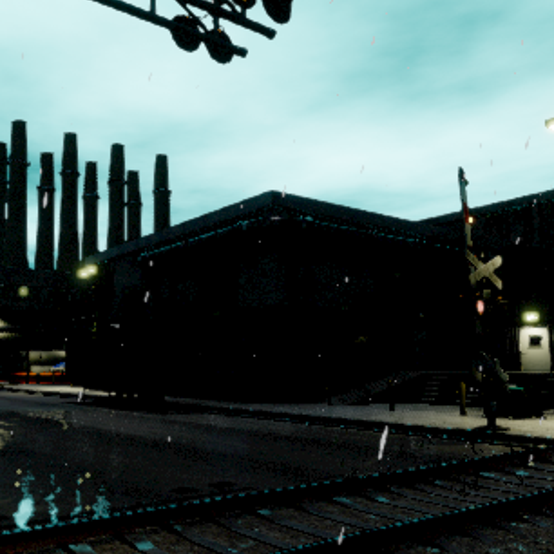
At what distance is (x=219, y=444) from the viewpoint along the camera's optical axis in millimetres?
15542

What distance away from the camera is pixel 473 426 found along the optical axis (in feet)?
61.6

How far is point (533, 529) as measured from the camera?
774cm

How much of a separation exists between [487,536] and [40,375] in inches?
2165

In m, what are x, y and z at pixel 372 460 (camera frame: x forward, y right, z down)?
(13.41, 1.97, 4.14)

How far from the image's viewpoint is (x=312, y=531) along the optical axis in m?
7.13

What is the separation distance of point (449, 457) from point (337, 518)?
7203mm

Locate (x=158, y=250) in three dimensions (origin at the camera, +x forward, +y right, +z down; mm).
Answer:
(36209, -7808, -1605)

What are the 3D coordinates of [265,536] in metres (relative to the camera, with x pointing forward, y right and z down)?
(6.79, -0.20, 3.06)

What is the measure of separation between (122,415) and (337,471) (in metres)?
14.5

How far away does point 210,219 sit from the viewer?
33.3m

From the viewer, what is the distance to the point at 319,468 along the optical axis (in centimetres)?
1229

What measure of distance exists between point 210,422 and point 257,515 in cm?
1407

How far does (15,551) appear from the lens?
5.47 m

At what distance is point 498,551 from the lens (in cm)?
685

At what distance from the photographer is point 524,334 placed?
118 feet

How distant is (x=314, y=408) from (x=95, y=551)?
20.1 m
